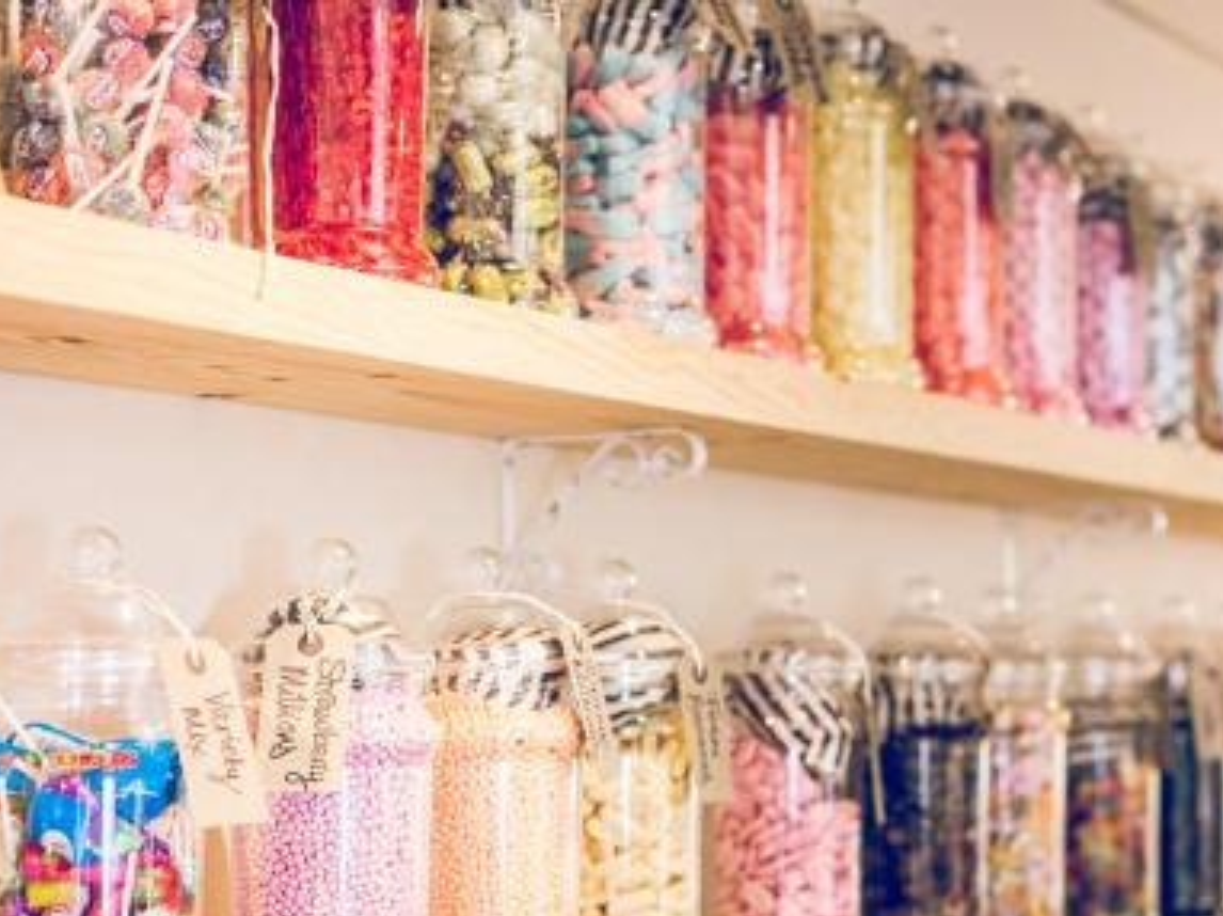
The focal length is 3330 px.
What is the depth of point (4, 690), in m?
1.562
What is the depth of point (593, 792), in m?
1.751
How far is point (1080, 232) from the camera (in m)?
2.234
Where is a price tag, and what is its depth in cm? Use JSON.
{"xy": [212, 735], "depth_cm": 147.7}
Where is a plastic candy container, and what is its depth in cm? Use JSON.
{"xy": [504, 859], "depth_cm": 166.8}
